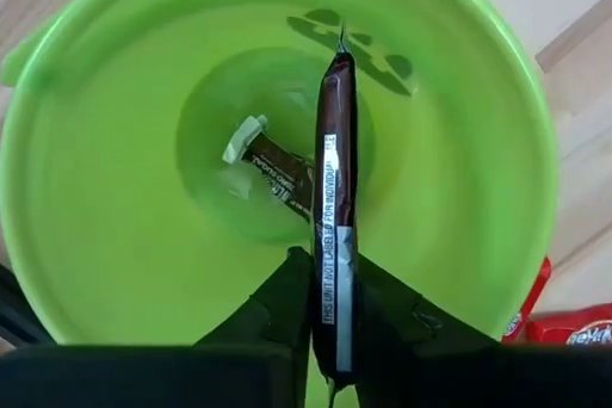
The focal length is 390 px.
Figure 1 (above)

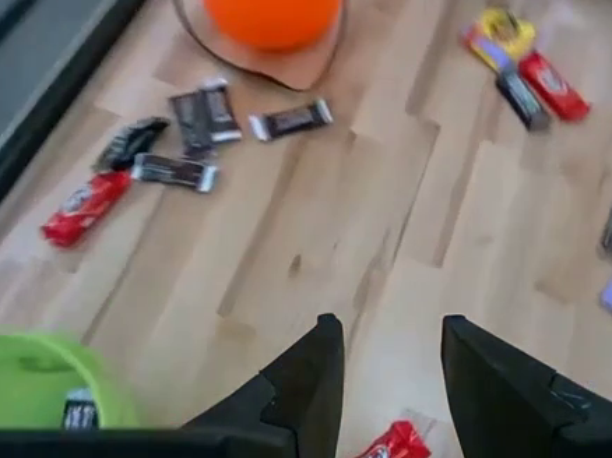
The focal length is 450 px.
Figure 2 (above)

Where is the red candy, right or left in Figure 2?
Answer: left
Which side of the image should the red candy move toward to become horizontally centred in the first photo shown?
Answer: left
